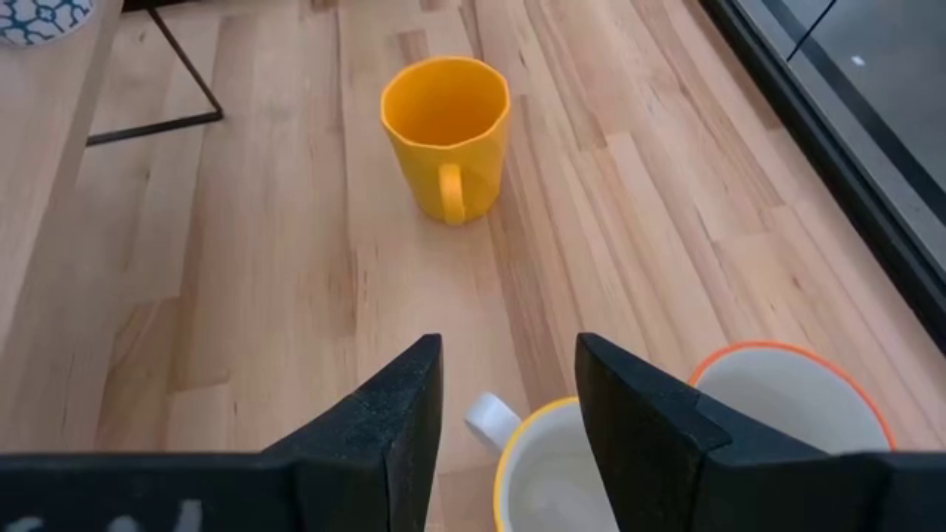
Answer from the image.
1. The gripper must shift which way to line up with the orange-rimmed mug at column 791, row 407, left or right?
Right.
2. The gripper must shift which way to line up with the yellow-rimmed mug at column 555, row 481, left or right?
Right.
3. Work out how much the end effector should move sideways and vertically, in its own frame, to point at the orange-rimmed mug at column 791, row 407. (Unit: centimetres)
Right 14.8 centimetres and down 9.0 centimetres.
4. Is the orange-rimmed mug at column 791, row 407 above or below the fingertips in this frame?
Below.
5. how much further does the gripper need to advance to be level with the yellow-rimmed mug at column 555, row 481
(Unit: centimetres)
Approx. 13.4 centimetres.
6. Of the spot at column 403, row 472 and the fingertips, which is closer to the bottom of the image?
The spot at column 403, row 472.
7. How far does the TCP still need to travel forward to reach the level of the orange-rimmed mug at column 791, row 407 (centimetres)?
Approx. 10.0 centimetres.
